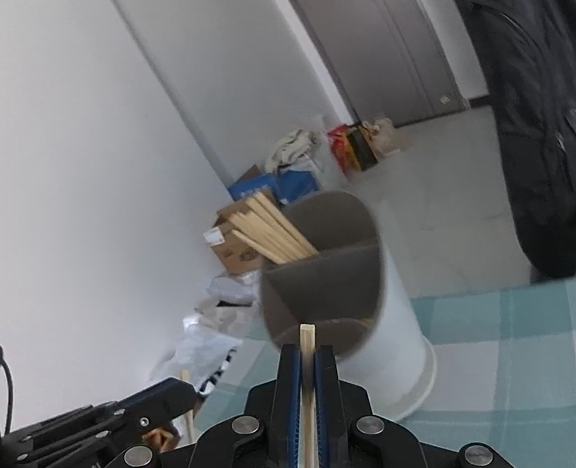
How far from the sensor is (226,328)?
1.152 meters

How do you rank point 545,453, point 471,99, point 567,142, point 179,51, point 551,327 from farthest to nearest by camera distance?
point 471,99, point 179,51, point 567,142, point 551,327, point 545,453

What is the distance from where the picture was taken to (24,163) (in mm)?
843

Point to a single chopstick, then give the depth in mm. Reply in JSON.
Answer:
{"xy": [307, 364], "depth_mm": 110}

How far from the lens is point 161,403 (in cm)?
16.1

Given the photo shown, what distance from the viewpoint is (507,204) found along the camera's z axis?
1065 mm

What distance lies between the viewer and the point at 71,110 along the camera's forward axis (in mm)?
984

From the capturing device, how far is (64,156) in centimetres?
95.5

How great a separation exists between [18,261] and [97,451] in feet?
3.250

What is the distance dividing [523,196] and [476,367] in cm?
27.4

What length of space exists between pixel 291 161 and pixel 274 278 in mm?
1304

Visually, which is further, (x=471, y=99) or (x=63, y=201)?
(x=471, y=99)

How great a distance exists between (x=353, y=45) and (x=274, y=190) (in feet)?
5.009

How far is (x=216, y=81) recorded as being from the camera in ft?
5.196

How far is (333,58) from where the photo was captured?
92.19 inches

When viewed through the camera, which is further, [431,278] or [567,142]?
[431,278]

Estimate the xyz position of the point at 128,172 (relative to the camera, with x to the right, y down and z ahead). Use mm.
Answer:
(-567, -226, 1145)

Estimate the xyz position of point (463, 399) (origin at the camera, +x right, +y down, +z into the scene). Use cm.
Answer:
(14.5, 13.5, 24.0)
